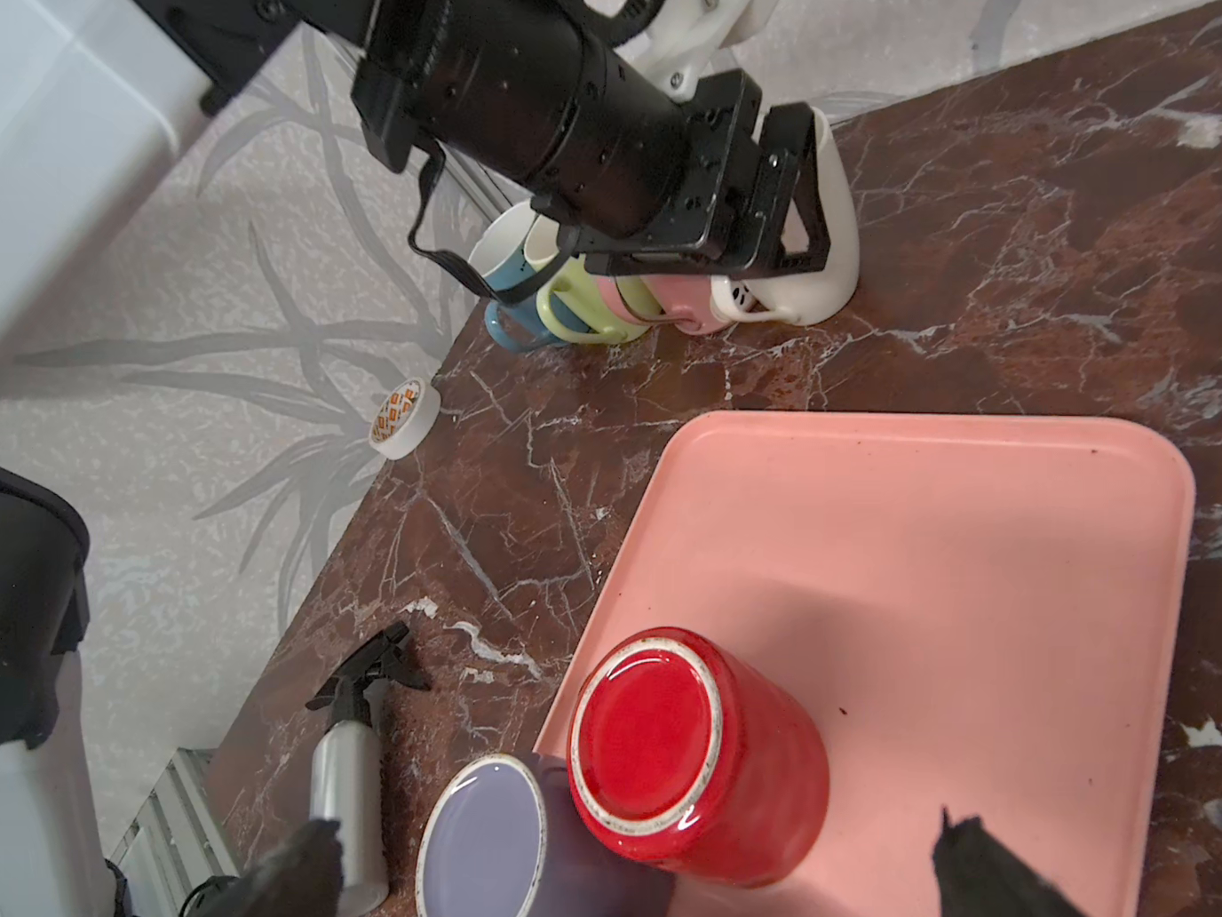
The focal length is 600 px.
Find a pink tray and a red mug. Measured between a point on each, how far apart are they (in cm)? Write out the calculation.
Pink tray: pixel (940, 570), depth ≈ 28.3 cm
Red mug: pixel (697, 751), depth ≈ 21.9 cm
Gap across the image ≈ 13.4 cm
Depth gap = 28.3 − 21.9 = 6.4 cm
Straight-line distance = √(gap across the image² + depth gap²) = √(13.4² + 6.4²) = 14.8 cm
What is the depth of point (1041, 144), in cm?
36.9
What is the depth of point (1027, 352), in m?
0.312
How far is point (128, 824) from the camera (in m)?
0.641
